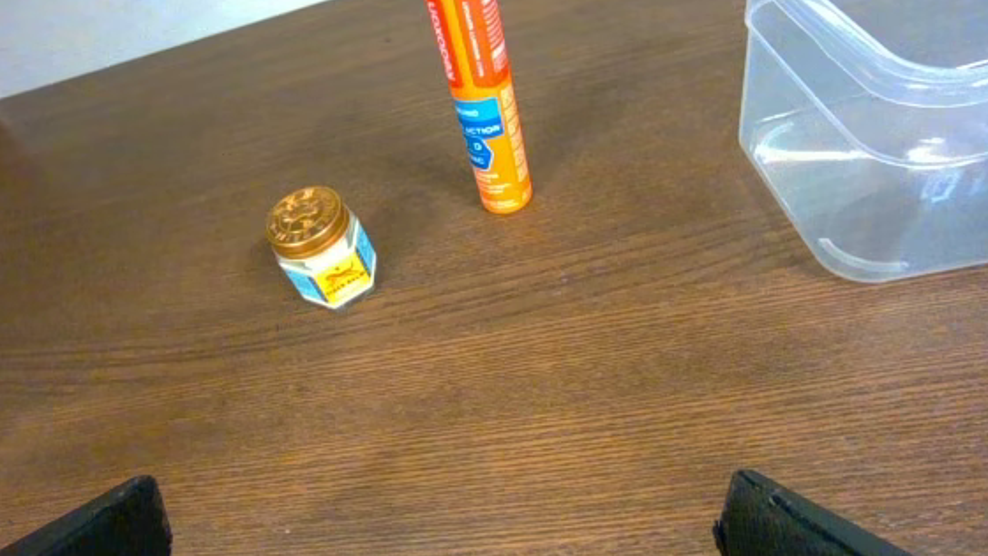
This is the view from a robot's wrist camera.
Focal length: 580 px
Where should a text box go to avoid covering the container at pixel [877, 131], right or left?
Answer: Left
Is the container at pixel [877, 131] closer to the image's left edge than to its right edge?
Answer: No
